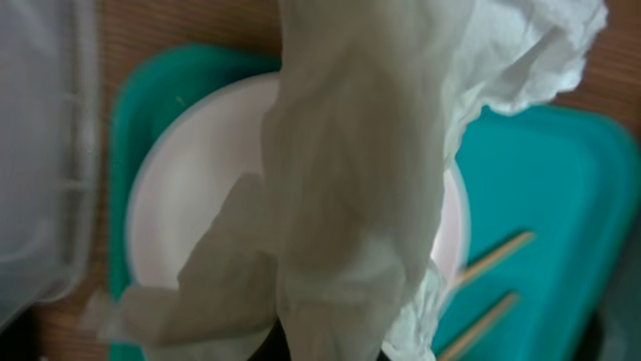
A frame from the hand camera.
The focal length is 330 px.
### From the camera, how far is pixel 552,306 in centimetres? Leave out the unit.
23

### Depth-wise, which is further back, pixel 117,166 or pixel 65,337?
pixel 65,337

### Is pixel 140,279 in front of pixel 568,189, as seen from the camera?
yes

### Estimate the camera's range to pixel 616,26. In centimetres, please. Leave out the unit.
20

### Checking: how far is pixel 157,191 from my camera right now in centimetres? Leave out the unit.
18

